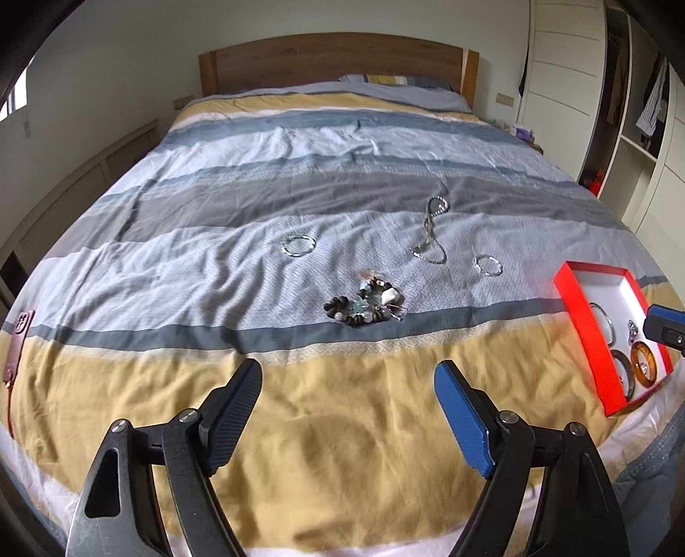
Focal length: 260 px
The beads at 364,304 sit 25.2 cm from the camera.
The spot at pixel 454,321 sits 24.0 cm from the camera.
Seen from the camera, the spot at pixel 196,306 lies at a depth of 24.0 cm.
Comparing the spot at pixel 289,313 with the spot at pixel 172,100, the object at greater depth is the spot at pixel 172,100.
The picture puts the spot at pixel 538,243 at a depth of 34.0 cm.
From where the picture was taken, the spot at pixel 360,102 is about 104.5 cm away.
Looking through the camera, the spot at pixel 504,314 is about 24.7 cm away.
